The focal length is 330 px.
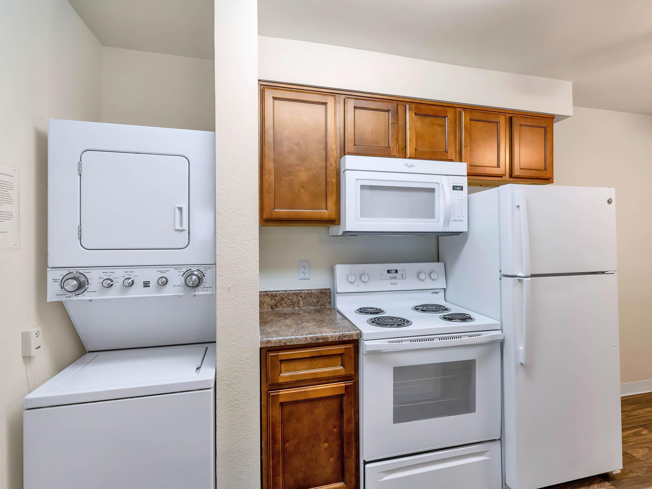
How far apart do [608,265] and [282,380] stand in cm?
195

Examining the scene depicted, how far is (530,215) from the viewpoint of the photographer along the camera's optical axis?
5.74 feet

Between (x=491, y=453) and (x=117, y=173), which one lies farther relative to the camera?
(x=491, y=453)

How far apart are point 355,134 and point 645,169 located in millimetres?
3074

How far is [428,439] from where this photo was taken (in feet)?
5.60

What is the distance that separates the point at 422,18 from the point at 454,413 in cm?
211

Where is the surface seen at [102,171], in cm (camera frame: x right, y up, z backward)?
(-94, 31, -145)

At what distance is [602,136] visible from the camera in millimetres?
2982

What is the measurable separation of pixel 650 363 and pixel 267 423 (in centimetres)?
368

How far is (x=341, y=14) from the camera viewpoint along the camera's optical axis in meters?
1.73

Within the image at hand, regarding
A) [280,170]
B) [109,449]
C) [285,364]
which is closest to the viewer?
[109,449]

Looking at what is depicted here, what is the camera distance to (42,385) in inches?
52.7

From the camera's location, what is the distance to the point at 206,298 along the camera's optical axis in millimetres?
1623

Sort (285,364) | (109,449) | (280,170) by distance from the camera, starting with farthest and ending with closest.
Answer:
(280,170), (285,364), (109,449)

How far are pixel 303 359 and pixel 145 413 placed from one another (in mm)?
670

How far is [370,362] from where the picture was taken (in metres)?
1.65

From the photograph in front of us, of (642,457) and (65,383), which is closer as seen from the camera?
(65,383)

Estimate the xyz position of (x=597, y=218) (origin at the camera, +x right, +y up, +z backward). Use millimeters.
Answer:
(1571, 149, -1854)

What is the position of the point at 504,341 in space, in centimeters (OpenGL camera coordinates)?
(99, -54, -181)

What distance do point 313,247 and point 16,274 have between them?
1496 mm

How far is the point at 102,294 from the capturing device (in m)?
1.45

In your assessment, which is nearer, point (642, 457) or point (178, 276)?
point (178, 276)

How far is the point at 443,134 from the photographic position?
7.09ft
